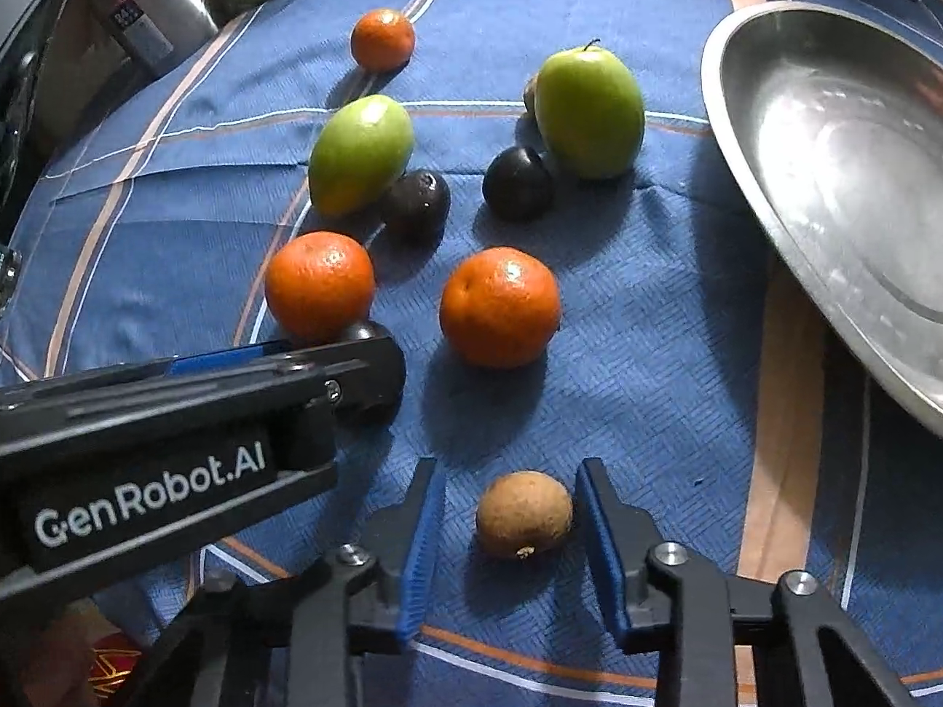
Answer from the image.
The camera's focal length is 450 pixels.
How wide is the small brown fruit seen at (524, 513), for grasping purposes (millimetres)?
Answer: 24 millimetres.
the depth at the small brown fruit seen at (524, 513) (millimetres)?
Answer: 101 millimetres.
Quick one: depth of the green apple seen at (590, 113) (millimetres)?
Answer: 127 millimetres.
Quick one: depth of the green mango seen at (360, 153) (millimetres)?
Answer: 140 millimetres.
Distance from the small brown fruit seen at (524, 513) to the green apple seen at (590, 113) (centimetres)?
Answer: 12.0 centimetres.
